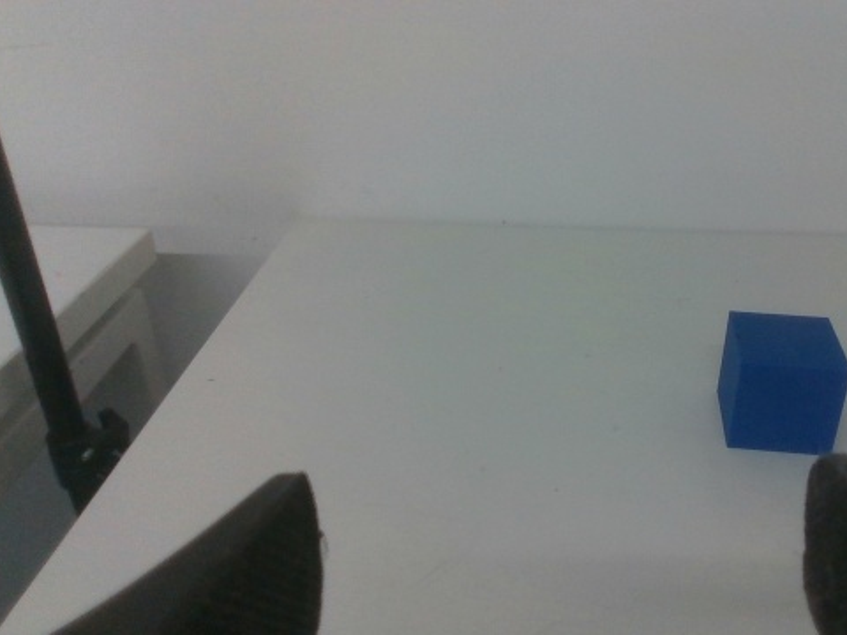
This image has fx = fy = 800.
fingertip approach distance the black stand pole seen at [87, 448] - 26.8 centimeters
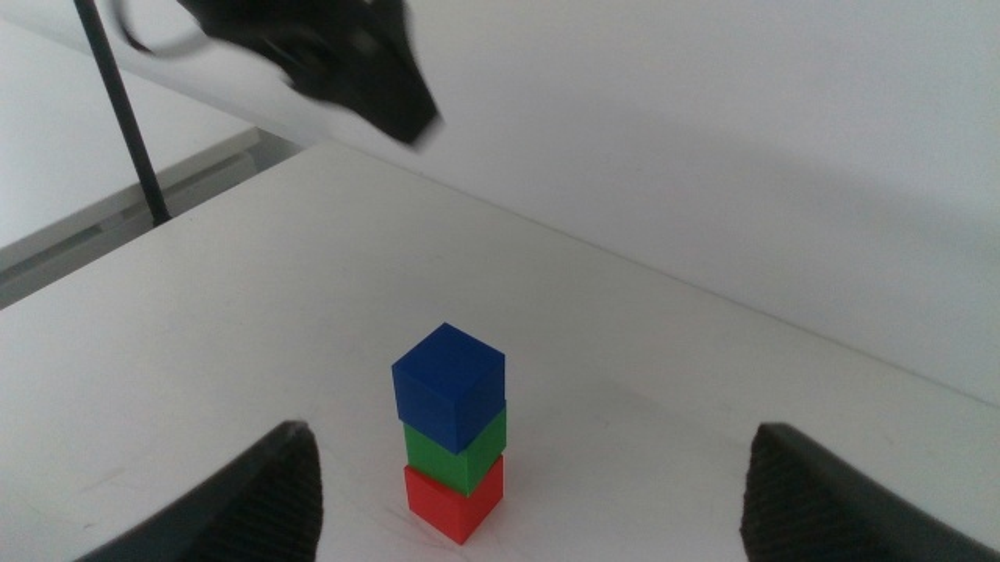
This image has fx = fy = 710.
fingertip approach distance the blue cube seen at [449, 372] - 27.2 centimeters
